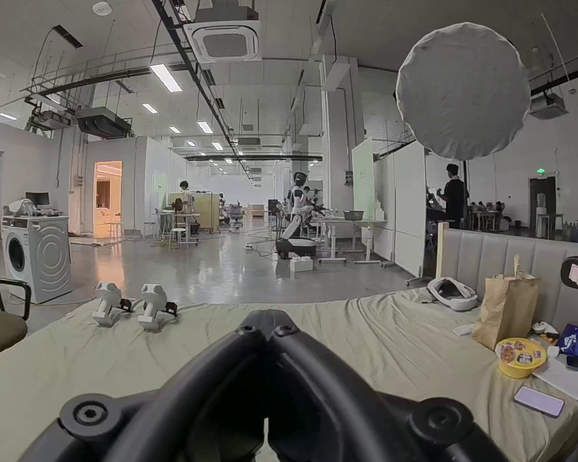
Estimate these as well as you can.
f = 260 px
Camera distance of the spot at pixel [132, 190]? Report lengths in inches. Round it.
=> Around 254 inches.
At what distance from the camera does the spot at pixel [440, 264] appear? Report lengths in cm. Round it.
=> Around 138 centimeters.
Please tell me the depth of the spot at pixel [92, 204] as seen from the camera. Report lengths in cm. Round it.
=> Around 613 centimeters.
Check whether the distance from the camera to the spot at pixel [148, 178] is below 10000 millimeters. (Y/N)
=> Y.
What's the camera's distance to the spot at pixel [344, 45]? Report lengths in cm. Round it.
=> Around 534 centimeters.
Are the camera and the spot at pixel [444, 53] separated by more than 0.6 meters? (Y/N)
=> Y.
